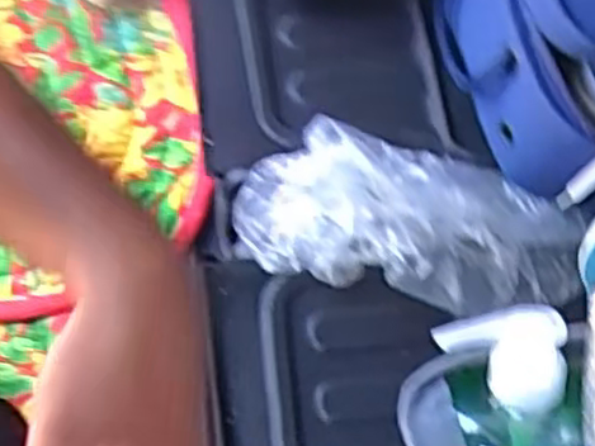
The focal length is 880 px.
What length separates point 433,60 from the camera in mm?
668

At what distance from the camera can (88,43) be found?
88.6 centimetres

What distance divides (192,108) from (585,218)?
38.8 cm

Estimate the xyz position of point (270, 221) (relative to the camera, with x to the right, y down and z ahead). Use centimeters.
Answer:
(-1.8, -0.1, 61.7)

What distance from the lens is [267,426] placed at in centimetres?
59.1

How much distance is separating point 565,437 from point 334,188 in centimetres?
24.2

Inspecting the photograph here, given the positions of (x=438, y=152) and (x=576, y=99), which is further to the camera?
(x=438, y=152)

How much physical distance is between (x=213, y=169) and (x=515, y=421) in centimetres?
33.1

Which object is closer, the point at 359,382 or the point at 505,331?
the point at 505,331

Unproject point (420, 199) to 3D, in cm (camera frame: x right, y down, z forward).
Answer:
(8.5, -1.6, 60.7)

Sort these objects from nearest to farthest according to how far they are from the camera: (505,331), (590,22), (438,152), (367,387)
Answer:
(505,331)
(590,22)
(367,387)
(438,152)

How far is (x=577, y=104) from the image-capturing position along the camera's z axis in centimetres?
56.3

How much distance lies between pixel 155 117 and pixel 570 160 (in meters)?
0.414

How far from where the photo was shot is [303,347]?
23.58 inches

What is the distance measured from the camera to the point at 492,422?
1.414ft

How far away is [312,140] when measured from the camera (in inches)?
23.84

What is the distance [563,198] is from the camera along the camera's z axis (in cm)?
62.7

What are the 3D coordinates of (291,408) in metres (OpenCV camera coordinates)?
(-0.004, 0.126, 0.591)

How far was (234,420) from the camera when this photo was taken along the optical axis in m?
0.600

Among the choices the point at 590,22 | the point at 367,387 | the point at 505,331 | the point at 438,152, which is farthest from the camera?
the point at 438,152

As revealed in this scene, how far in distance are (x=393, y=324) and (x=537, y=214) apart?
13.5 centimetres

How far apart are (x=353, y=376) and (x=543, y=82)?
0.230 meters

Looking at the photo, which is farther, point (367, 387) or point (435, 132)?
point (435, 132)
